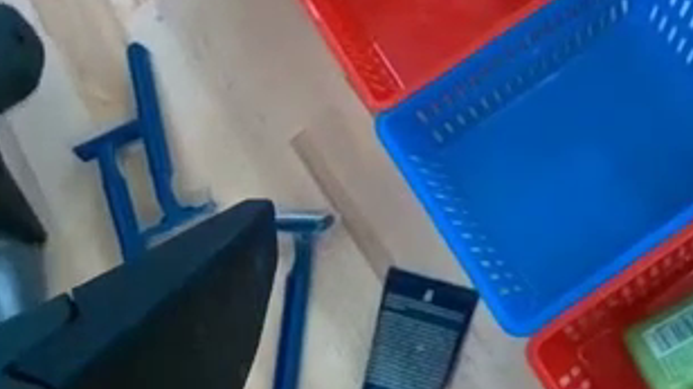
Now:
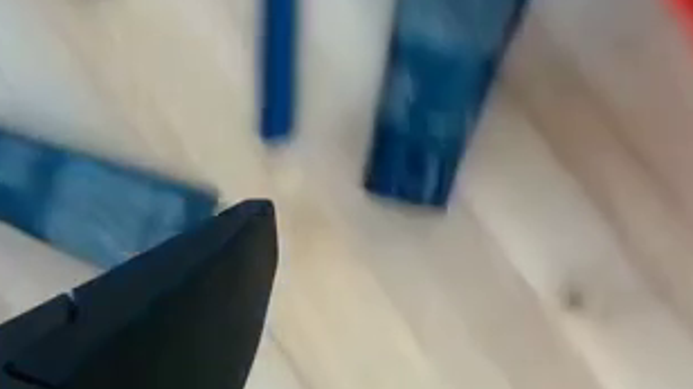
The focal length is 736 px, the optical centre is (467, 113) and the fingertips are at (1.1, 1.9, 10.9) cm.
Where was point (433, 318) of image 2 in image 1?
out of view
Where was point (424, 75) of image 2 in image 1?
out of view
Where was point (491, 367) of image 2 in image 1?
out of view
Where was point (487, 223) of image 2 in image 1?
out of view
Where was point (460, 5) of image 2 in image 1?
[411, 361]
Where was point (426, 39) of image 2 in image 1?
[387, 385]
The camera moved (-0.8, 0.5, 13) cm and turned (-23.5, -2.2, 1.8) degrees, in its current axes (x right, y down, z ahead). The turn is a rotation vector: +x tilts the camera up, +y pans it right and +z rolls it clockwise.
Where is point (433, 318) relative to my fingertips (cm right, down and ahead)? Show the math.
In image 1: out of view, so can't triangulate
Estimated depth: about 24.1 cm
Right of the camera = (x - centre x) * depth / focal length = (433 - 467) * 24.1 / 736 = -1.1 cm
Down from the camera = (y - centre y) * depth / focal length = (318 - 113) * 24.1 / 736 = 6.7 cm
From the fingertips = (right, down, depth) - fingertips = (-1.1, 6.7, 24.1) - (1.1, 1.9, 10.9) = (-2.2, 4.8, 13.2) cm
Between the fingers? no
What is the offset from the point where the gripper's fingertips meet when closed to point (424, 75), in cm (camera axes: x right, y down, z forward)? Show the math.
In image 1: out of view, so can't triangulate
Estimated depth: about 21.9 cm
Right of the camera = (x - centre x) * depth / focal length = (424 - 467) * 21.9 / 736 = -1.3 cm
Down from the camera = (y - centre y) * depth / focal length = (75 - 113) * 21.9 / 736 = -1.1 cm
From the fingertips = (right, down, depth) - fingertips = (-1.3, -1.1, 21.9) - (1.1, 1.9, 10.9) = (-2.4, -3.0, 11.0) cm
Between the fingers? no
